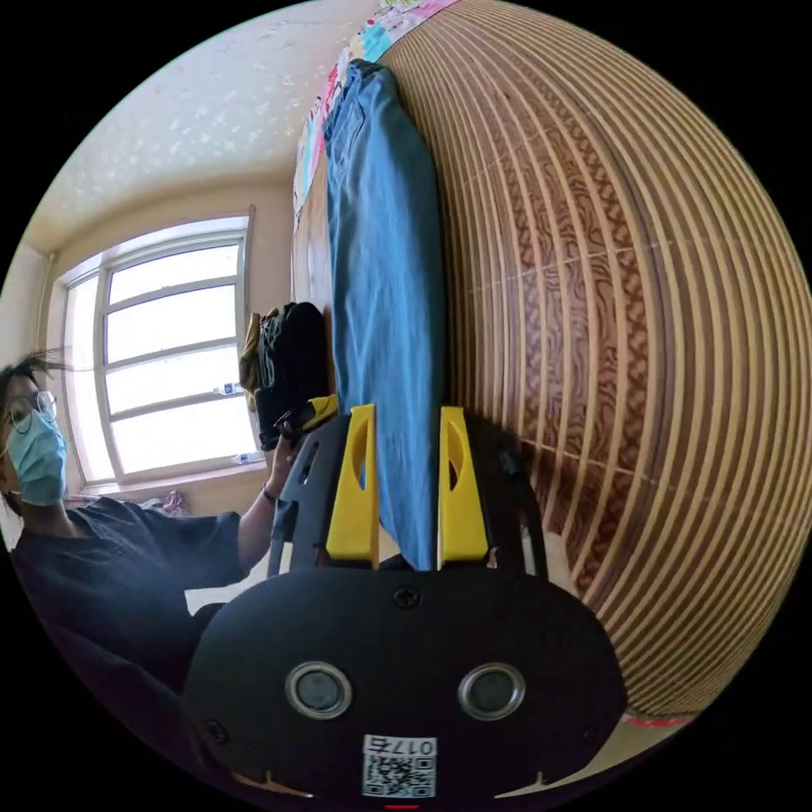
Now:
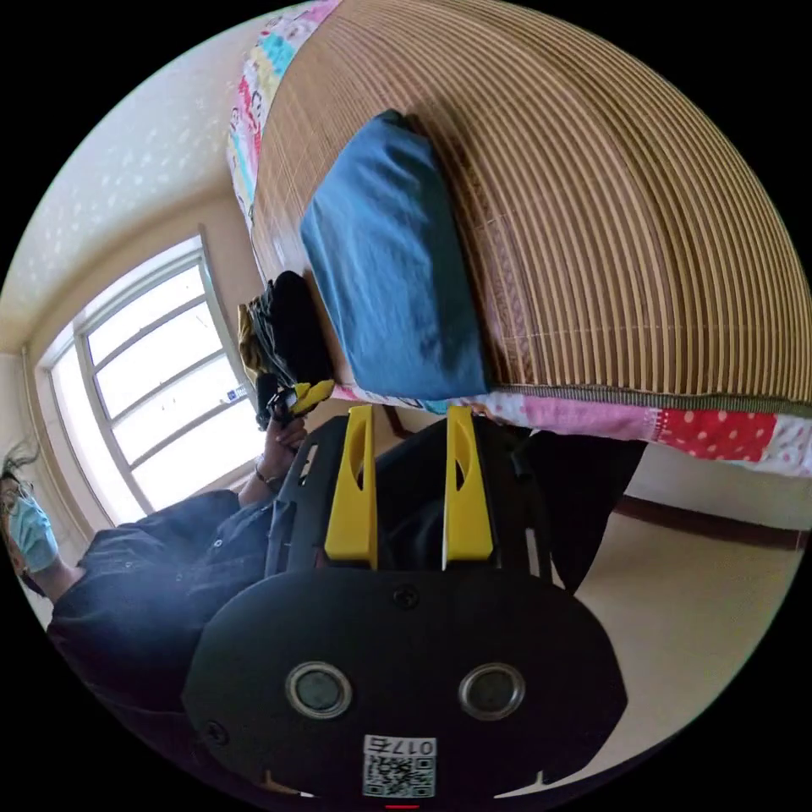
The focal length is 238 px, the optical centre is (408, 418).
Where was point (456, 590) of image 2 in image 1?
on the gripper
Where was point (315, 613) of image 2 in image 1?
on the gripper
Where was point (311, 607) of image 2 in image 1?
on the gripper
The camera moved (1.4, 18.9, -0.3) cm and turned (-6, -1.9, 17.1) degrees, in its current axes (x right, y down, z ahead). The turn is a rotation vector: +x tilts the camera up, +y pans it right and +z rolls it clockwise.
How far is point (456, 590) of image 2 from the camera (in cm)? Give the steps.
In image 1: it moves with the camera, so can't triangulate
Estimated depth ≈ 4.5 cm
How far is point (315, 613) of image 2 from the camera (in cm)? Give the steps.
In image 1: it moves with the camera, so can't triangulate
Estimated depth ≈ 4.0 cm
